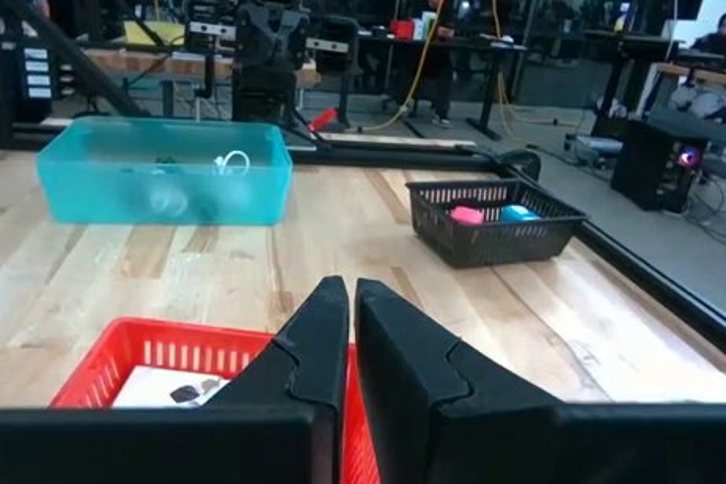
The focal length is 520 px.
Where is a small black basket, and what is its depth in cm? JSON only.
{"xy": [497, 242], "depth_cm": 49.1}
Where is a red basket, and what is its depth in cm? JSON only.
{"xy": [137, 343], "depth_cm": 27.7}
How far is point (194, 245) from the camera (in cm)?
49.3
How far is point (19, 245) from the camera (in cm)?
46.5
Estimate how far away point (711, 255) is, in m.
2.593
